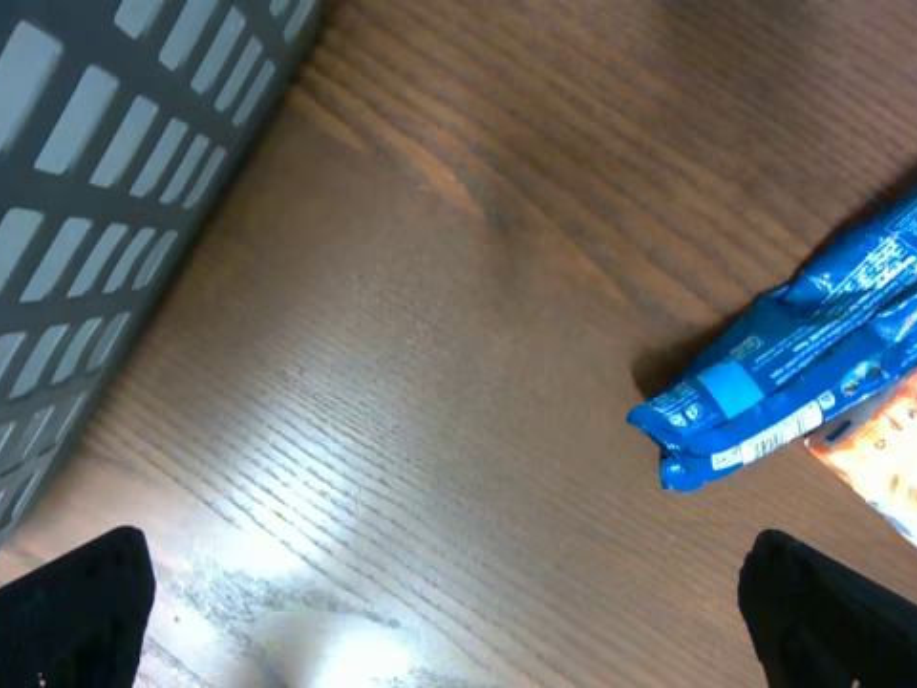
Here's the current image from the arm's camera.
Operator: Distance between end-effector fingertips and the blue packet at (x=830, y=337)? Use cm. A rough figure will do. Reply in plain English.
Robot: Around 23 centimeters to the blue packet at (x=830, y=337).
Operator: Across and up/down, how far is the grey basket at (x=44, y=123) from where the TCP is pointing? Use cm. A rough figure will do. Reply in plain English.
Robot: Go 8 centimeters left and 6 centimeters up.
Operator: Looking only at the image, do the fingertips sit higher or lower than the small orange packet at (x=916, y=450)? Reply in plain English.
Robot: In the image, the fingertips appear lower than the small orange packet at (x=916, y=450).
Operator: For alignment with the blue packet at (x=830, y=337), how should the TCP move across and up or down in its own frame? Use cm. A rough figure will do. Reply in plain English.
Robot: To center the blue packet at (x=830, y=337) on the tool axis, the gripper moves 16 centimeters right and 4 centimeters down.
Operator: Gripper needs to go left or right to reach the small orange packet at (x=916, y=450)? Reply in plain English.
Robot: The small orange packet at (x=916, y=450)? right.
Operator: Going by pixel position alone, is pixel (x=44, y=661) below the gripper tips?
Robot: Yes.
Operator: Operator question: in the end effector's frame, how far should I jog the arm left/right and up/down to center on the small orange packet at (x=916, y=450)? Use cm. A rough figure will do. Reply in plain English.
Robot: Move the gripper 19 centimeters right and 8 centimeters down.
